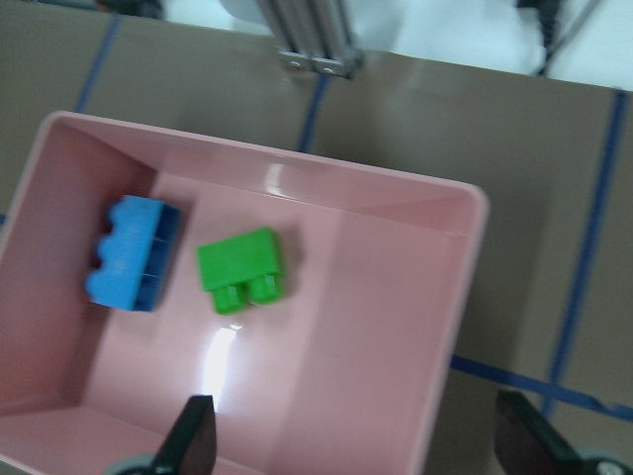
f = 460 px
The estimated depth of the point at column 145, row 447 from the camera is 37 cm.
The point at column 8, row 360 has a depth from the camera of 36 cm.
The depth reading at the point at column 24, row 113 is 49 cm.
